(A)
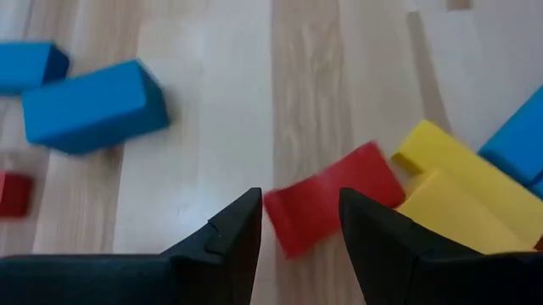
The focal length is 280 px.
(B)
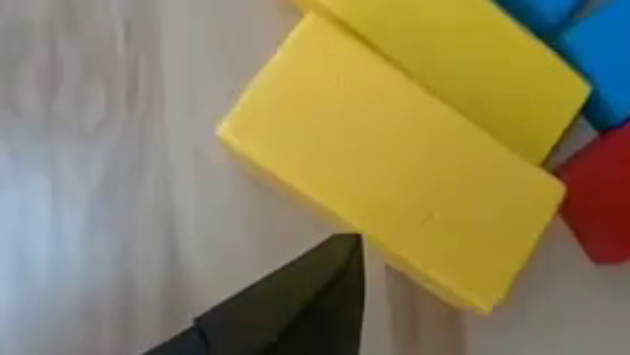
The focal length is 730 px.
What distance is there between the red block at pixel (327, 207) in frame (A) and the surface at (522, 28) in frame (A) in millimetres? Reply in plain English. Estimated: 177 mm.
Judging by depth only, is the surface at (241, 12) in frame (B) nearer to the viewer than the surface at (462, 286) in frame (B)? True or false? false
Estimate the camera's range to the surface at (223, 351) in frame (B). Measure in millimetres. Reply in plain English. About 72 mm from the camera.
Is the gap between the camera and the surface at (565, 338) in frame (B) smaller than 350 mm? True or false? true
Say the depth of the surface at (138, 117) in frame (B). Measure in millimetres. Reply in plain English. That's 159 mm.
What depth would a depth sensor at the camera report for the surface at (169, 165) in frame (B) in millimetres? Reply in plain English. Approximately 159 mm.
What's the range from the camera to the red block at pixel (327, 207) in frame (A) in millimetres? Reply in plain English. Depth: 135 mm.
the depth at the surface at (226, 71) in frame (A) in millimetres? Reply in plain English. I'd say 170 mm.
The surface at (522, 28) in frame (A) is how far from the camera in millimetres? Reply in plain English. It's about 175 mm away.
